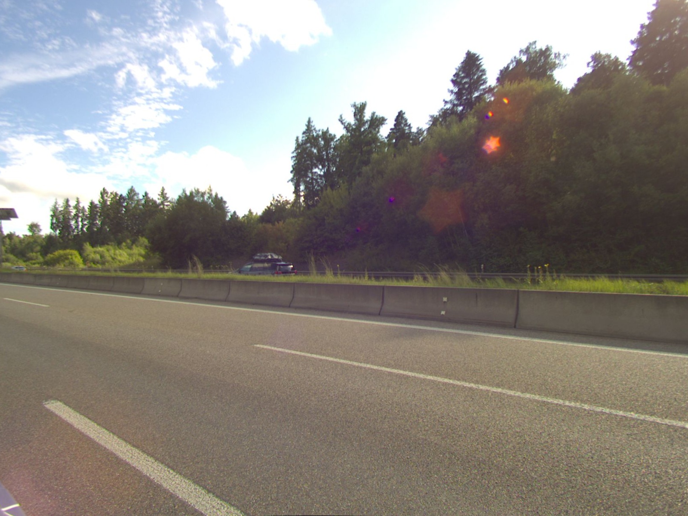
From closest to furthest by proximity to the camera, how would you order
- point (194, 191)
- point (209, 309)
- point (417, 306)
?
point (417, 306) → point (209, 309) → point (194, 191)

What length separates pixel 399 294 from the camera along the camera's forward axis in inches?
453

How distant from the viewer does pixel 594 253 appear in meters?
28.0

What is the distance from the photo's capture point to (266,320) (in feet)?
36.0

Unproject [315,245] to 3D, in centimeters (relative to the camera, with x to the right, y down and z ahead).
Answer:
(-309, -131, 4528)

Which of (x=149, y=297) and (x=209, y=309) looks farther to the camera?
(x=149, y=297)

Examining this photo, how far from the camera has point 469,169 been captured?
3207cm

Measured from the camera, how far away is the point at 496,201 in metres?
31.2

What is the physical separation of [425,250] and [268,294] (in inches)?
883

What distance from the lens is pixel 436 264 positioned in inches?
1404

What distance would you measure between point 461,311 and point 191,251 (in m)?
57.3

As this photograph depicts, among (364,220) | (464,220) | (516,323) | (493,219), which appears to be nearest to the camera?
(516,323)

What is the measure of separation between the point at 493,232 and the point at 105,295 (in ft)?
83.0

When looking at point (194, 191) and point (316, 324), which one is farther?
point (194, 191)

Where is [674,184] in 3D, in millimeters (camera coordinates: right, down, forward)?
(20679, -4481, 28379)

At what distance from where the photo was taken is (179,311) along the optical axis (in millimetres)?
13282

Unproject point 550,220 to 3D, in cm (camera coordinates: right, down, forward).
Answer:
(1481, -264, 3200)

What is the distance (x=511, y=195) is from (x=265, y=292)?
20.6m

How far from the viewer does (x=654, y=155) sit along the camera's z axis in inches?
1002

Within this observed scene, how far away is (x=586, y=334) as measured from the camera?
8562 mm

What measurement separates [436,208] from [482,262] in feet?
18.1

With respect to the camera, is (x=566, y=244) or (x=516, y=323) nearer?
(x=516, y=323)

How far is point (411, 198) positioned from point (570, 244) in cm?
1191
